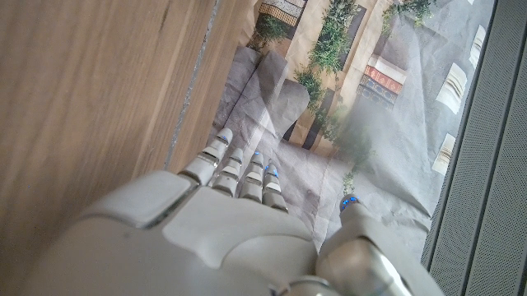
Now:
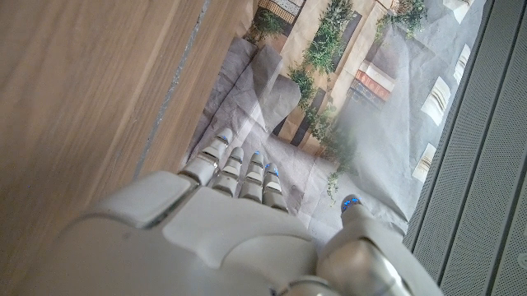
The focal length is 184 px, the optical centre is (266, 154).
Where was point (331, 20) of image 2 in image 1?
[334, 17]
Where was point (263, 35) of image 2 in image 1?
[266, 41]
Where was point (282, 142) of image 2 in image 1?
[293, 147]
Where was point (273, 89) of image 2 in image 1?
[281, 94]
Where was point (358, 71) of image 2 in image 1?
[367, 66]
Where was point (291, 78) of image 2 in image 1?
[298, 81]
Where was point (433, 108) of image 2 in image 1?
[449, 96]
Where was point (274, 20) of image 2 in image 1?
[277, 24]
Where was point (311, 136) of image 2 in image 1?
[323, 138]
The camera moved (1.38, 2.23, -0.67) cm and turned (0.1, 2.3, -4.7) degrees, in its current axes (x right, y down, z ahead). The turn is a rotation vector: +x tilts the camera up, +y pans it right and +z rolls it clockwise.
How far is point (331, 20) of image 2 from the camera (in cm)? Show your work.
Same point in image 1: (334, 17)
Lens distortion: small, but non-square pixels can throw off triangulation
Estimated depth ≈ 60.8 cm
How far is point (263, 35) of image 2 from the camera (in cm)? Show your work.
Same point in image 1: (266, 41)
Lens distortion: small, but non-square pixels can throw off triangulation
Estimated depth ≈ 56.6 cm
